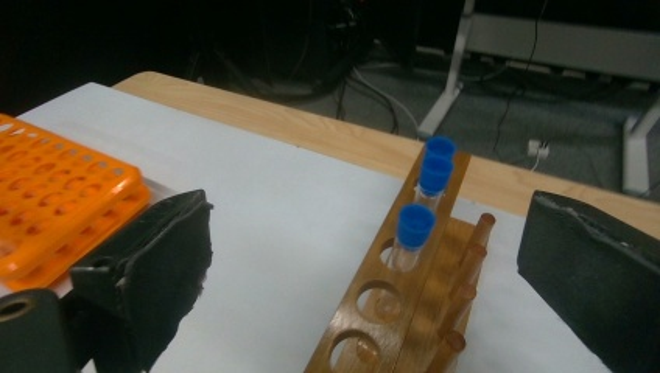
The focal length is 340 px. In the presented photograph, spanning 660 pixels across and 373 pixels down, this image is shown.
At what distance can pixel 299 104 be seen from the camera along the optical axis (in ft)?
5.44

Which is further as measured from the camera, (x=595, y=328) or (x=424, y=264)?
(x=424, y=264)

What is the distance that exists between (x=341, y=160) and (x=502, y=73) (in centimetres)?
174.3

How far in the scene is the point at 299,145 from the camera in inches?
17.14

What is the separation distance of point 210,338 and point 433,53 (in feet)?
6.95

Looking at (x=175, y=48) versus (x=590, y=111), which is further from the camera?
(x=590, y=111)

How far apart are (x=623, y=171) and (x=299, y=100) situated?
53.18 inches

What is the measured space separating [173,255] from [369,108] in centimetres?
162.0

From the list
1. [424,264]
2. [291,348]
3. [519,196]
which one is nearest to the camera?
[424,264]

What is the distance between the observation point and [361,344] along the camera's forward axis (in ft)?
0.72

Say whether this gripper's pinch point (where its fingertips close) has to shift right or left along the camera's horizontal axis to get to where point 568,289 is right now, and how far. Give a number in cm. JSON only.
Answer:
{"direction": "right", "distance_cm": 4.2}

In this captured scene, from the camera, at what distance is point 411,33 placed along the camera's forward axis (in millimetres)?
1475

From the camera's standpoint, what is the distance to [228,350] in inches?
9.28

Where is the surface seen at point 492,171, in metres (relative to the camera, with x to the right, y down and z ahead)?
(0.186, -0.017, 0.383)

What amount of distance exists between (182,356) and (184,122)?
12.23 inches

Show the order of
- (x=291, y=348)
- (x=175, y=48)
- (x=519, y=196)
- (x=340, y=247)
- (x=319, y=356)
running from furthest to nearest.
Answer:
(x=175, y=48)
(x=519, y=196)
(x=340, y=247)
(x=291, y=348)
(x=319, y=356)

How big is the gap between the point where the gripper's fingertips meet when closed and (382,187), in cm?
23.8

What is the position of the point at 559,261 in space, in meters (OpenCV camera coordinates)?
(0.050, 0.016, 0.073)

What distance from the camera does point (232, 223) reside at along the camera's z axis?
1.046ft

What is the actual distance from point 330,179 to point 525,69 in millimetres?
1901

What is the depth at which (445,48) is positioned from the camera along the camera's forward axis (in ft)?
6.40

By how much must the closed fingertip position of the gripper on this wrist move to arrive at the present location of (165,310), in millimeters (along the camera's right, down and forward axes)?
(-44, 18, -40)

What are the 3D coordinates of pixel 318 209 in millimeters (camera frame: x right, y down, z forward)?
(-10, 21, 328)

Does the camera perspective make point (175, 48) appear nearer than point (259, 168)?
No

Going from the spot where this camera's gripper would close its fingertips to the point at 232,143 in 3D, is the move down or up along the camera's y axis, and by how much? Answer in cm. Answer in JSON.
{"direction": "up", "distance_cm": 6.1}

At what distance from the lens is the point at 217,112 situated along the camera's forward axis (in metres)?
0.50

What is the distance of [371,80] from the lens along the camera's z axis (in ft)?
5.98
